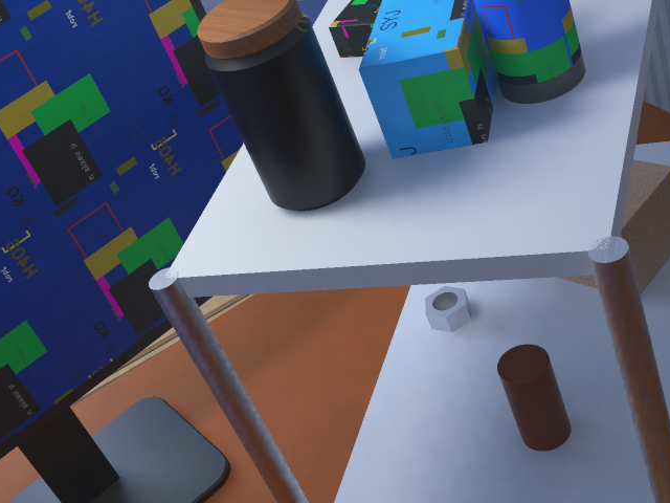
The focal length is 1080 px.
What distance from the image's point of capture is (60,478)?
98.0 centimetres

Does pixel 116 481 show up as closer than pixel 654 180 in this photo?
No

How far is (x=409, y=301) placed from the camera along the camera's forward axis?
3.478 ft

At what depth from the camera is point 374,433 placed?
3.086 ft

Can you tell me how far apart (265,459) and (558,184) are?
1.003 feet

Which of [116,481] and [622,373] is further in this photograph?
[116,481]

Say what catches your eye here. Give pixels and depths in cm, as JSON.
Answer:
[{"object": "nut", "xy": [449, 315], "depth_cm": 99.4}, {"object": "box", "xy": [429, 75], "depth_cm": 66.7}, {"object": "jar", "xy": [283, 101], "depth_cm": 64.6}, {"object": "cylinder", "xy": [534, 397], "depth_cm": 82.4}]

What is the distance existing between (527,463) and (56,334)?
1.331 feet

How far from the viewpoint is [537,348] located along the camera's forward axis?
0.835 m

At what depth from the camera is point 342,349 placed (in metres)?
1.067

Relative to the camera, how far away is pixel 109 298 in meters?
0.939

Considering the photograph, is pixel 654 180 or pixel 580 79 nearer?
pixel 580 79

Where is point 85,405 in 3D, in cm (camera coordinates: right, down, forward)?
(-26.2, 16.1, 113.9)

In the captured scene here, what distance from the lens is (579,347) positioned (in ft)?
3.068

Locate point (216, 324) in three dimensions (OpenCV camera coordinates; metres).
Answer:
(-0.128, 0.078, 1.169)

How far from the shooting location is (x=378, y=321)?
3.546 feet

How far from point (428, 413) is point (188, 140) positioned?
12.33 inches

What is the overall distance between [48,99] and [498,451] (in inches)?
17.92
